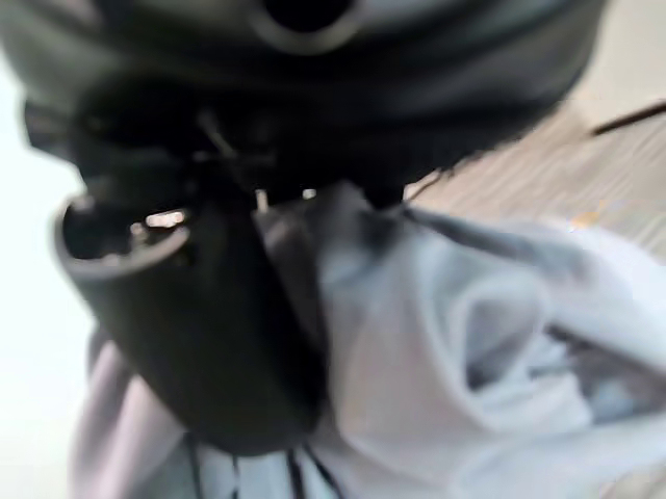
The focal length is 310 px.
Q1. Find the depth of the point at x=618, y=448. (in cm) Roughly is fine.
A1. 8cm

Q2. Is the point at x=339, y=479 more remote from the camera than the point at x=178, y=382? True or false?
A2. true

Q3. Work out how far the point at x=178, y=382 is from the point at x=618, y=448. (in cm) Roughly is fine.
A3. 12cm

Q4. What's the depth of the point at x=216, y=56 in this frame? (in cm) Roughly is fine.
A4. 5cm

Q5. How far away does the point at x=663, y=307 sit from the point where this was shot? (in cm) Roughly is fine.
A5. 9cm

